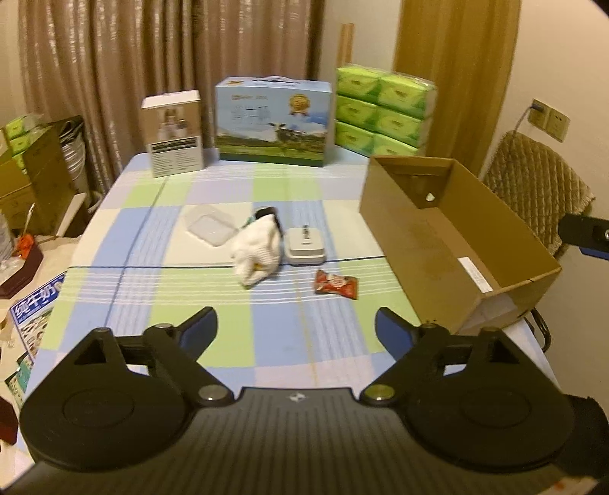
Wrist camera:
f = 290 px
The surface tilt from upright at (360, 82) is 3°.
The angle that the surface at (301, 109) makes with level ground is 88°.
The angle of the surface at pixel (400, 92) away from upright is 5°.
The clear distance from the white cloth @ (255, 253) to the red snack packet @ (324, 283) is 2.3 inches.
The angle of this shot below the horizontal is 43°.
